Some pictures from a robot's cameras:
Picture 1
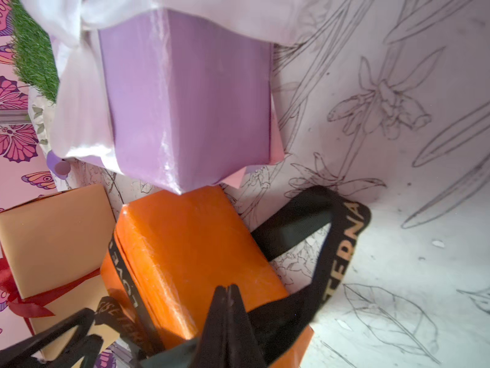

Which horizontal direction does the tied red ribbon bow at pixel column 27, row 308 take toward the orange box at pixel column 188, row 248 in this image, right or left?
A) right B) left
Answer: A
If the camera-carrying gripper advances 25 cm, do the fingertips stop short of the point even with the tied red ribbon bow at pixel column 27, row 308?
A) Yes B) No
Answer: B
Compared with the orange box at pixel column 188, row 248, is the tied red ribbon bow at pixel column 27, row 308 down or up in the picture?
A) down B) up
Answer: A
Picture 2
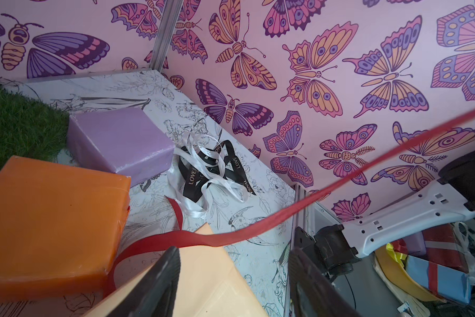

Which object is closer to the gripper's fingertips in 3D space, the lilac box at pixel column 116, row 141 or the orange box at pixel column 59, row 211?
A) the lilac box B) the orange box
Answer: B
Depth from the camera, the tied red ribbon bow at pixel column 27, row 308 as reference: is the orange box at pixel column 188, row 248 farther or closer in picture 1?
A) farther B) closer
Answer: B
